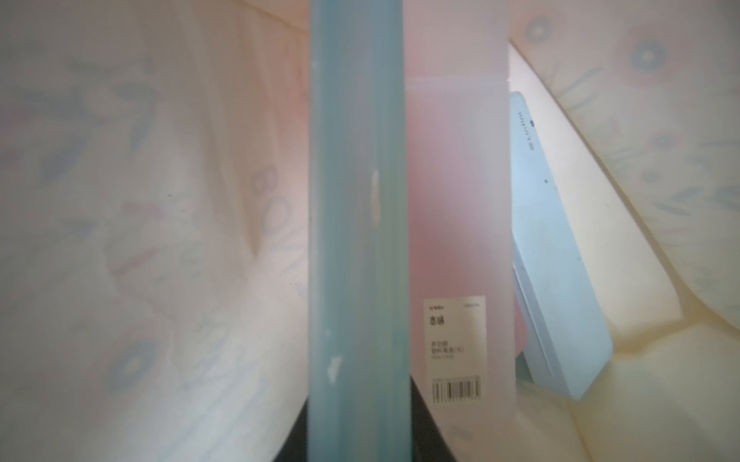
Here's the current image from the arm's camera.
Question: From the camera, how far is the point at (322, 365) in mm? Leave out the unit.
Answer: 62

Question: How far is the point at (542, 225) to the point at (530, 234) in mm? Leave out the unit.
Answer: 11

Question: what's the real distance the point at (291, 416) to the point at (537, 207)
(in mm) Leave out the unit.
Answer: 202

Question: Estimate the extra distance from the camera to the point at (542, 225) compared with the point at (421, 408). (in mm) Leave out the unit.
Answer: 99

